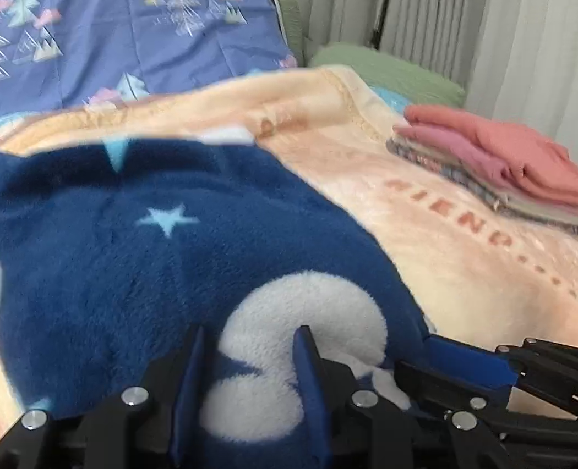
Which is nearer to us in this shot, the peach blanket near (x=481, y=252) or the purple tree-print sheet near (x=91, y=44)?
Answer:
peach blanket
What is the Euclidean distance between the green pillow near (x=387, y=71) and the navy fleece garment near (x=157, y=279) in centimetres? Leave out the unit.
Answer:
101.5
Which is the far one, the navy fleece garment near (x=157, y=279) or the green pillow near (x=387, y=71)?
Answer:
green pillow
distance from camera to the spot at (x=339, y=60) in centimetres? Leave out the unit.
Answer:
105.1
